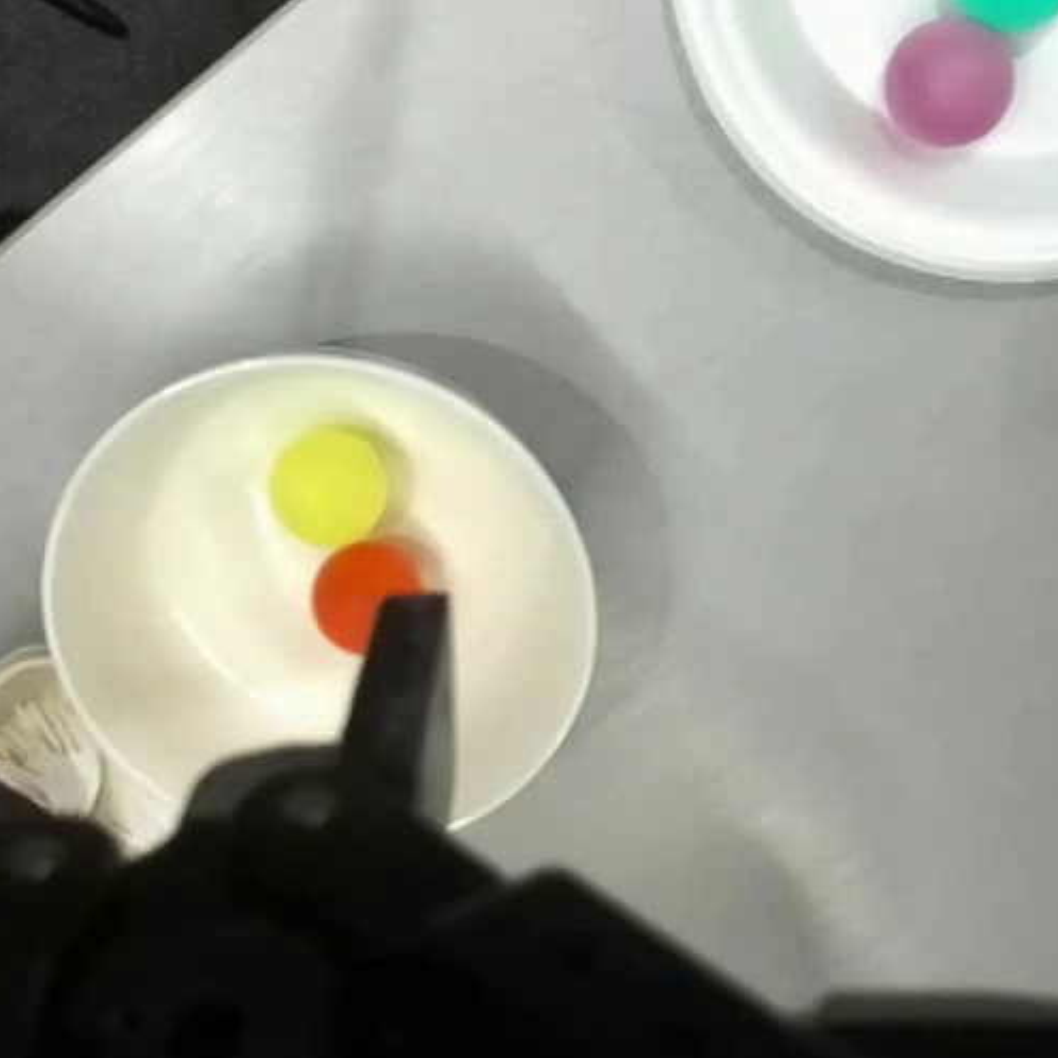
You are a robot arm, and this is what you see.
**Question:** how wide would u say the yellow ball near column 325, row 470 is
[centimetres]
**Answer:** approx. 3.9 centimetres

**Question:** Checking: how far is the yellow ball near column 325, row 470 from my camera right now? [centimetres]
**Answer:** approx. 51.7 centimetres

